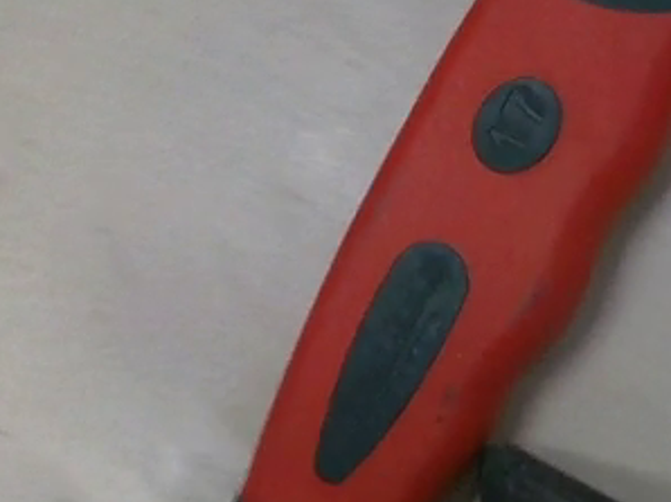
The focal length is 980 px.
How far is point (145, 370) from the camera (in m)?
0.189
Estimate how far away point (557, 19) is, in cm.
13.7
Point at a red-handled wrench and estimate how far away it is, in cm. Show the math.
Location: (539, 124)
Edges: (337, 256), (530, 364)
Size in pixels = sqrt((530 - 337)^2 + (364 - 256)^2) = 221 px
Real size ≈ 3.2 cm
Depth = focal length * real size / size in pixels = 980 * 3.2 / 221 = 14.2 cm
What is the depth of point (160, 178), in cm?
18.8
